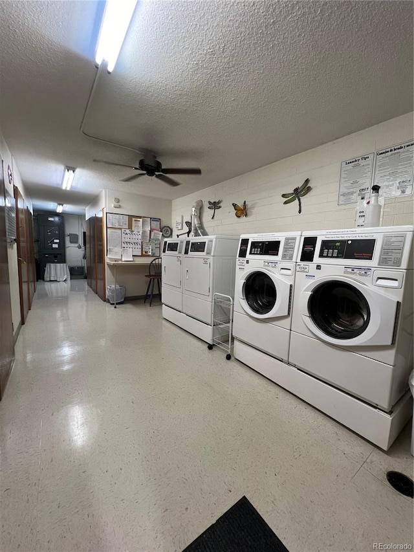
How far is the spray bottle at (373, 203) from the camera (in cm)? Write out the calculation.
Edges: (375, 184), (371, 227)
True span ≈ 33.7 cm
Span in the image = √((375 - 371)² + (227 - 184)²) = 43 px
Focal length ≈ 220 px
Depth = focal length × true span / span in the image = 220 × 33.7 / 43 = 172.4 cm
